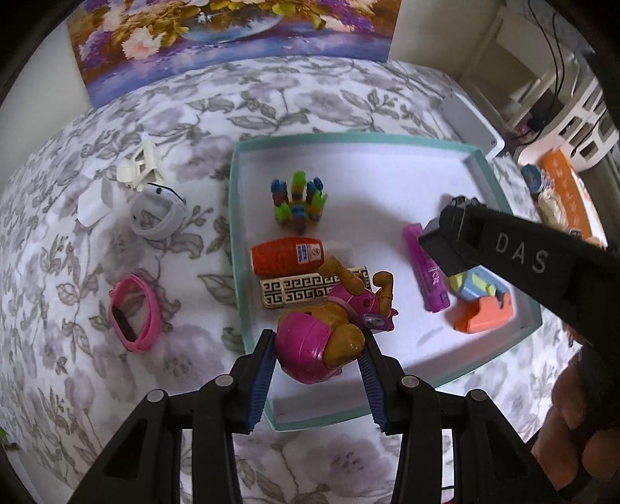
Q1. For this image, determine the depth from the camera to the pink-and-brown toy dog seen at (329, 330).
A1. That's 103 millimeters.

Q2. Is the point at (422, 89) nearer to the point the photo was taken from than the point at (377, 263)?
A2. no

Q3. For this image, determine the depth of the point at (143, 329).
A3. Its depth is about 149 millimeters.

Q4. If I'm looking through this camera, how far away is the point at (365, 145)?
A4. 212 millimeters, roughly.

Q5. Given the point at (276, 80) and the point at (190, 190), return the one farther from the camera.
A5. The farther one is the point at (276, 80).

